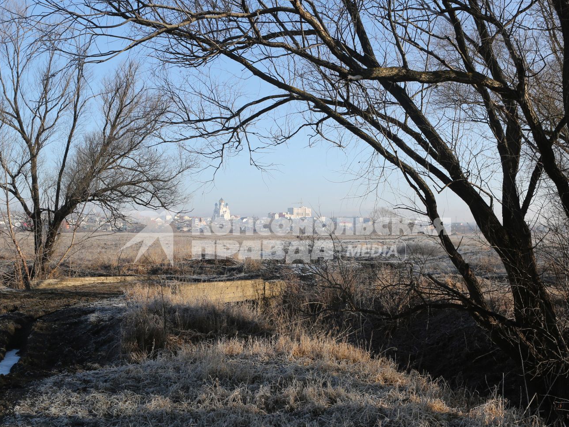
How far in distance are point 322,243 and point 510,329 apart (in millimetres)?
27228

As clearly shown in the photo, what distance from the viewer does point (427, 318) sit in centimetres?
875

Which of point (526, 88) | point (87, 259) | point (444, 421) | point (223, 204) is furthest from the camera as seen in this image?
point (87, 259)

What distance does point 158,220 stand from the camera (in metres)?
21.8

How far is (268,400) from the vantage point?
14.4 feet

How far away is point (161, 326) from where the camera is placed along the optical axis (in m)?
7.20

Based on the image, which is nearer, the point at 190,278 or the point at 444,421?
the point at 444,421

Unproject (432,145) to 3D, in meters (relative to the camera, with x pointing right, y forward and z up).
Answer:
(1.58, 5.43, 0.72)

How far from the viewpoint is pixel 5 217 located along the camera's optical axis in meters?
13.4

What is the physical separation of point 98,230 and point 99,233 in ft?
0.34

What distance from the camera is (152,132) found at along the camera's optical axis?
7.15 meters

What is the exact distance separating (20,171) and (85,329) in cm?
880

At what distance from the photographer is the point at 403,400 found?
445 cm

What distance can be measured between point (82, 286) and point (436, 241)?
11848 millimetres

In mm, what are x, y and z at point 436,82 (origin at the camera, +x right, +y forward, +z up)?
(1351, 4563, 1159)

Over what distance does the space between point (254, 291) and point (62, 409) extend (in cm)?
726

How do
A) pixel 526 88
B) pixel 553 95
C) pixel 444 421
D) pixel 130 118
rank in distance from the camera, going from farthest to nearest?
pixel 130 118 > pixel 553 95 > pixel 526 88 > pixel 444 421

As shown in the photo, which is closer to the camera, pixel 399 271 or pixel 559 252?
pixel 559 252

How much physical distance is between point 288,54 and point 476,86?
6.52 feet

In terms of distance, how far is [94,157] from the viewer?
1577cm

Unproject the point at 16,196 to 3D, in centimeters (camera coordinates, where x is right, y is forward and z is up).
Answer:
(-791, 1492, 48)

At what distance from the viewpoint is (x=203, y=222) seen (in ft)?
120

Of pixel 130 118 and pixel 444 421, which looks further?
pixel 130 118
